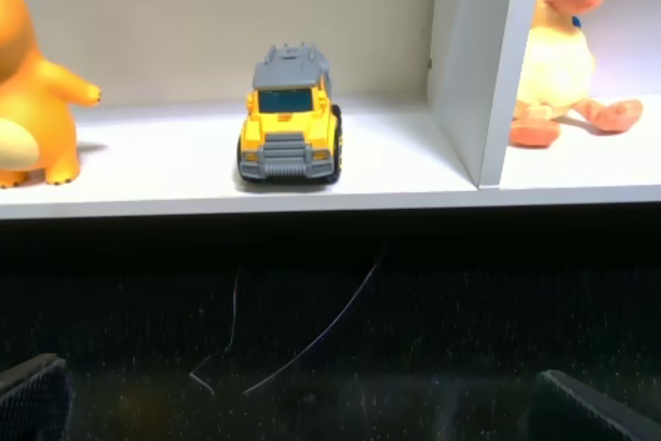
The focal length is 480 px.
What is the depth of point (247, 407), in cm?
27.8
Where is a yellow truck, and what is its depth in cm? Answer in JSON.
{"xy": [292, 132], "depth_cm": 26.9}
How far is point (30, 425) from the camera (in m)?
0.085
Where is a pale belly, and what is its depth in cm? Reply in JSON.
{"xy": [558, 68], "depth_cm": 31.4}
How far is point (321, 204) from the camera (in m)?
0.294
